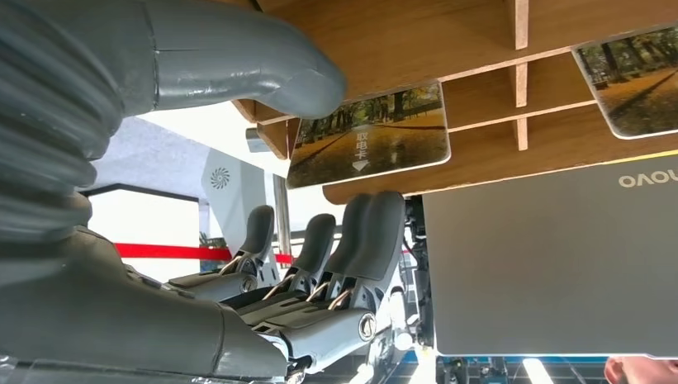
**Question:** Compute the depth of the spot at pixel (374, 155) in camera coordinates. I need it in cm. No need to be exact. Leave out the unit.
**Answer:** 11

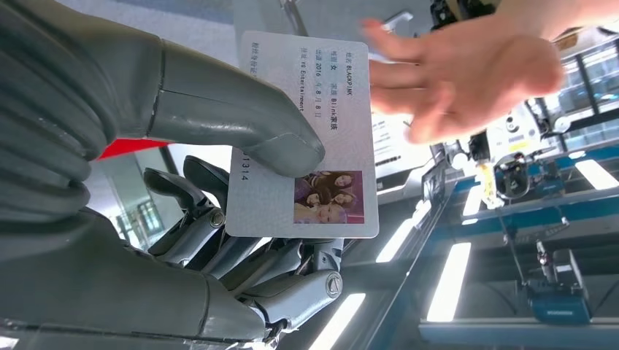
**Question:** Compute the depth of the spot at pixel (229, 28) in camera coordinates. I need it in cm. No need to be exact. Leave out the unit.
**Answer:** 191

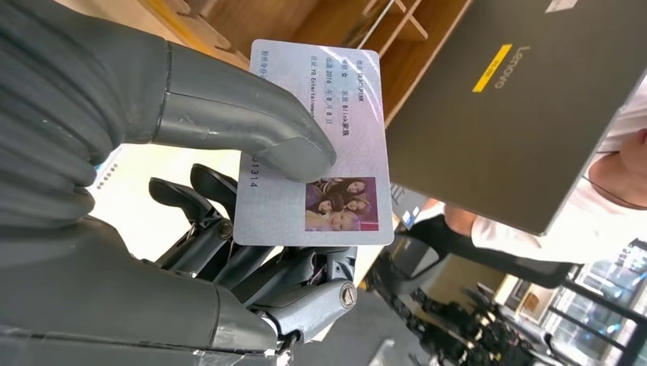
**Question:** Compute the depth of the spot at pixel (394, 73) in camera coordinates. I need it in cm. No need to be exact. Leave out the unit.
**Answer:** 24

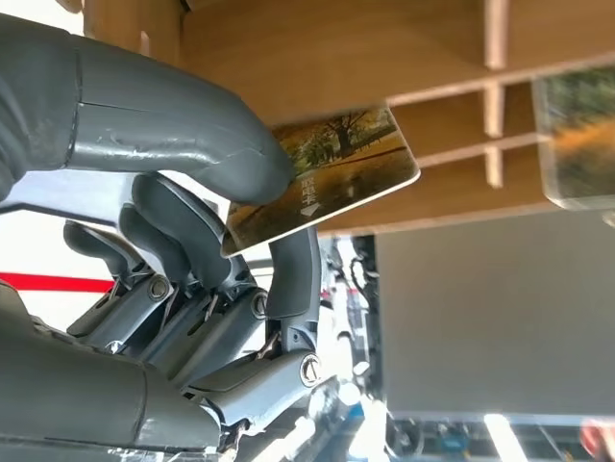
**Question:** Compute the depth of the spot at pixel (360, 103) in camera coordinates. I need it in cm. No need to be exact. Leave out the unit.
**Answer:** 12

